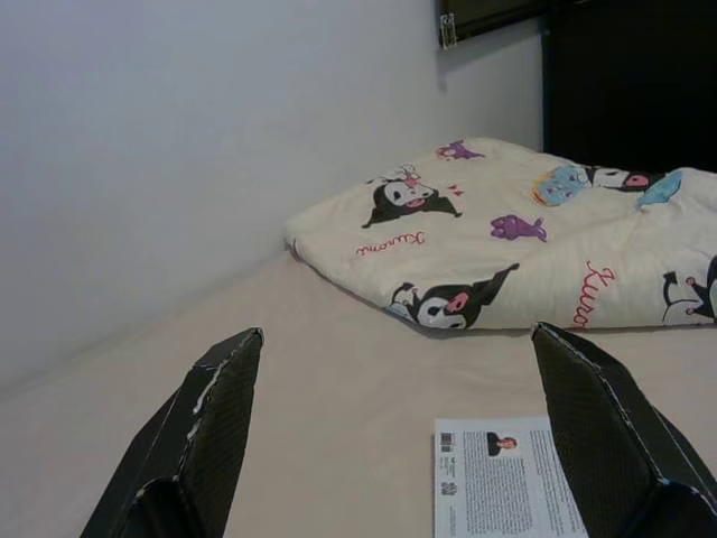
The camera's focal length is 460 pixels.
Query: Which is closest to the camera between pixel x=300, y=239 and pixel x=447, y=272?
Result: pixel x=447, y=272
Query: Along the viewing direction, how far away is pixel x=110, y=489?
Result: 6.6 cm
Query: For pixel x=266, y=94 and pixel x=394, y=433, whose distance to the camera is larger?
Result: pixel x=266, y=94
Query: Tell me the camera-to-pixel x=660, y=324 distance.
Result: 67.1 cm
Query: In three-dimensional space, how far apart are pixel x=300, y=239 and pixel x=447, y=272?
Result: 36.3 cm
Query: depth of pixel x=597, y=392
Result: 8.5 cm
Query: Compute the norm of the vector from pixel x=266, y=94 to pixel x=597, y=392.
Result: 97.7 cm
